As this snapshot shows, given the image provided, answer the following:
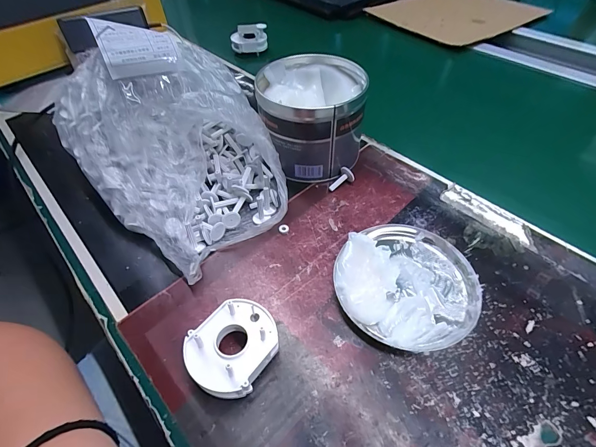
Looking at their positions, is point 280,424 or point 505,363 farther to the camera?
point 505,363

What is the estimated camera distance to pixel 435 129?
2.781 feet

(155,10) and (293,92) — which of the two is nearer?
(293,92)

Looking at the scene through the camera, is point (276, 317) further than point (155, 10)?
No

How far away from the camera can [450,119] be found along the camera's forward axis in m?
0.815

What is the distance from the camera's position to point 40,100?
22.72 inches

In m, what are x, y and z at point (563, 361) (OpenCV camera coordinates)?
(0.214, 0.111, 0.261)

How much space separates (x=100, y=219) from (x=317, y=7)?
0.719 metres

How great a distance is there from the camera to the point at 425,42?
0.722 metres

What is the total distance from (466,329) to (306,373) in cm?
14.1

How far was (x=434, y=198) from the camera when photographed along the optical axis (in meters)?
0.381

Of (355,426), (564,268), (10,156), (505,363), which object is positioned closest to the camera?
(355,426)

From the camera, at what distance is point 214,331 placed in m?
0.256

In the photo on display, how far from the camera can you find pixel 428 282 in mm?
309

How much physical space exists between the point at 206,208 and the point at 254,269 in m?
0.092

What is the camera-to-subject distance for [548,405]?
241 millimetres

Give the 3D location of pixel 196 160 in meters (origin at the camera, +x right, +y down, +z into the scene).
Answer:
(-0.119, -0.073, 0.379)

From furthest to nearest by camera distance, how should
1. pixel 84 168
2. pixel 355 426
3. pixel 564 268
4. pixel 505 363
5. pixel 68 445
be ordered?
1. pixel 84 168
2. pixel 564 268
3. pixel 505 363
4. pixel 355 426
5. pixel 68 445

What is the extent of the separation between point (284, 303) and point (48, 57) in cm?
66.5

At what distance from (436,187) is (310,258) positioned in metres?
0.183

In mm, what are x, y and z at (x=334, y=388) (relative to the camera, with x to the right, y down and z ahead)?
(28, 129, 252)

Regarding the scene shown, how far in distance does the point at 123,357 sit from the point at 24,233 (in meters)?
1.195

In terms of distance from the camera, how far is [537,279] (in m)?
0.310
